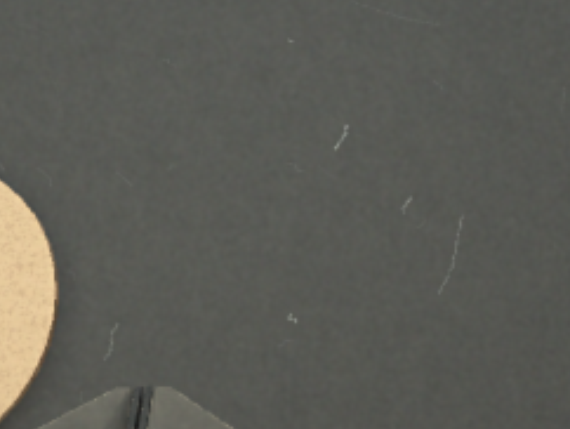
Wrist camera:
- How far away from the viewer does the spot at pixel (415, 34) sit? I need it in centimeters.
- Close to 20.6 centimeters.
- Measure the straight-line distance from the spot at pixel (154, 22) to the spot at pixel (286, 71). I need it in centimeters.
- That's roughly 4.5 centimeters.
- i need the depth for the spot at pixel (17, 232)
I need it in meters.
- Its depth is about 0.175 meters.
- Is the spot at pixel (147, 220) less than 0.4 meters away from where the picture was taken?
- Yes.
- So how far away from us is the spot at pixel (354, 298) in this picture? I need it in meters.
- The camera is 0.181 meters from the spot at pixel (354, 298).
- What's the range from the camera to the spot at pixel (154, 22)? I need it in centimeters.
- That's 20.0 centimeters.
